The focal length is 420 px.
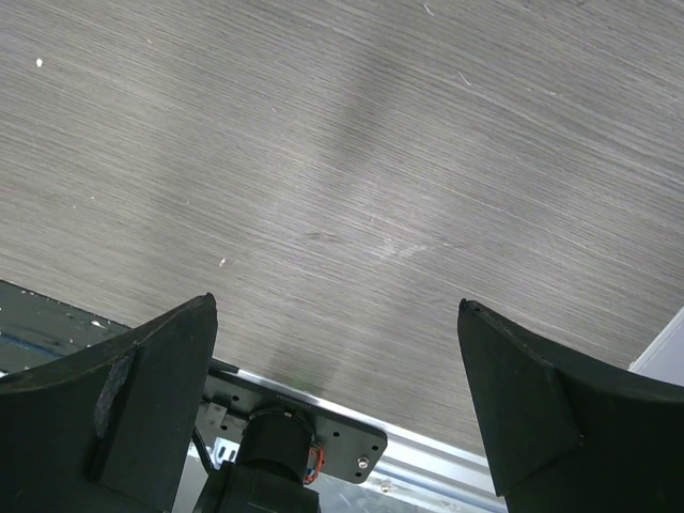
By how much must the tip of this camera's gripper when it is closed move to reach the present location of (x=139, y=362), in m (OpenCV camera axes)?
(-0.042, 0.006, -0.058)

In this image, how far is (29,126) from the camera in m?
0.305

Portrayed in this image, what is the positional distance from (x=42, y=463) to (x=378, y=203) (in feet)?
0.880

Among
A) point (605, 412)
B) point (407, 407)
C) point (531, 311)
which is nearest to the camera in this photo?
point (605, 412)

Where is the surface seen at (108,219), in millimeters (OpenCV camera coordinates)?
(-187, -29, 331)

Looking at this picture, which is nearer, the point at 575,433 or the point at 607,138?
the point at 575,433

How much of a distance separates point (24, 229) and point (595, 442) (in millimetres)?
409

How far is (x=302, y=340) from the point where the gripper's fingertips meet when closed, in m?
0.226

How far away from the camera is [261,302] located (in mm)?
353

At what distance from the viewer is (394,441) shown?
0.406 meters

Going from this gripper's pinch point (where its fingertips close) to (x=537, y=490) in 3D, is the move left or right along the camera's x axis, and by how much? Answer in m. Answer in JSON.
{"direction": "right", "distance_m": 0.044}

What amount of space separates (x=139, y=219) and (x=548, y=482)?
32.7 centimetres

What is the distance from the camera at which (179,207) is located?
32.4 cm

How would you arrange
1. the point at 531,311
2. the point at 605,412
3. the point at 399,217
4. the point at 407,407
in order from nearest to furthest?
the point at 605,412 → the point at 399,217 → the point at 531,311 → the point at 407,407

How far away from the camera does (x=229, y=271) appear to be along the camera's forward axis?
343 mm

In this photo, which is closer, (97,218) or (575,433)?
(575,433)

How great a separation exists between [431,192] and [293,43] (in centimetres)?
13.9

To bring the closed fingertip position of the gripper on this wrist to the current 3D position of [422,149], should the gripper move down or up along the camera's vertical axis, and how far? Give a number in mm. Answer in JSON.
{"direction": "up", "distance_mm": 93}

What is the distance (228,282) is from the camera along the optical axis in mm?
347

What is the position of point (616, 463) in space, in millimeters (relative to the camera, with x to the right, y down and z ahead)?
(42, 32, 64)

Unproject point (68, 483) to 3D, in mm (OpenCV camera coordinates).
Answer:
(-48, 40, 72)

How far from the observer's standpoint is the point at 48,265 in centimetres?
35.0

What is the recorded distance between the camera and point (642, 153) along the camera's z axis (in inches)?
11.31

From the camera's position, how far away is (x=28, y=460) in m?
0.063

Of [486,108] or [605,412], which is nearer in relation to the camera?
[605,412]

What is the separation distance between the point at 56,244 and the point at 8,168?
0.066 metres

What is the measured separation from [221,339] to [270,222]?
12.1cm
